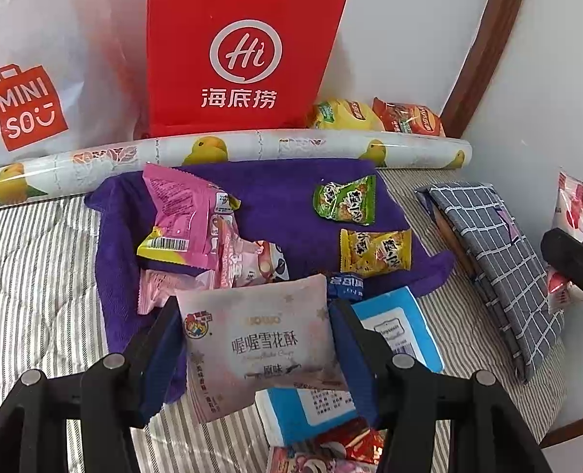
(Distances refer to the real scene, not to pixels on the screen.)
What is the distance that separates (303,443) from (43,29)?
0.431m

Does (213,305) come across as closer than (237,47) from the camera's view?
Yes

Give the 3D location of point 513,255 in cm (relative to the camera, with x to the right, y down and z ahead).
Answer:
(39.8, 3.6, 42.1)

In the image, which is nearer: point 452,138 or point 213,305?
point 213,305

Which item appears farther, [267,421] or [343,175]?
[343,175]

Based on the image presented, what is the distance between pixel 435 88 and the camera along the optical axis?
59.5cm

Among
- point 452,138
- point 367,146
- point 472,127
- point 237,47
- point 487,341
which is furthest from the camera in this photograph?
point 472,127

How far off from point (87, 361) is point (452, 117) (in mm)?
851

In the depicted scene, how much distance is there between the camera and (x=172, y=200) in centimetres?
25.9

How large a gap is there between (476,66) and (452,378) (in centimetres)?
75.4

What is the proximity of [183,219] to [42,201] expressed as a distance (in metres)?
0.211

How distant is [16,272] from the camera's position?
21.2 centimetres

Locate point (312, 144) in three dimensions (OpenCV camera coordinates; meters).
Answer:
(0.029, -0.120, 0.377)

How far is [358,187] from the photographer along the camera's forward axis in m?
0.337

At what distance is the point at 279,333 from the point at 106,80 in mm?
320

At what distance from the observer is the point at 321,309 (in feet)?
0.364

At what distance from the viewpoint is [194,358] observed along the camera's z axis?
95mm

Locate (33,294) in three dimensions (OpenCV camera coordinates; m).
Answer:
(-0.252, 0.061, 0.209)

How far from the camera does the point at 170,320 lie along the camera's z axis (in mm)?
91

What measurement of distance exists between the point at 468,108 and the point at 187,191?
0.711 metres

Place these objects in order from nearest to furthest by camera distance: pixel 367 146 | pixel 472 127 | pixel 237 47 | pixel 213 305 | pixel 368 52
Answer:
pixel 213 305 < pixel 237 47 < pixel 367 146 < pixel 368 52 < pixel 472 127

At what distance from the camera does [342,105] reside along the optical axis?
0.474 meters

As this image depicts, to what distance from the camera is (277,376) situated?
0.315ft
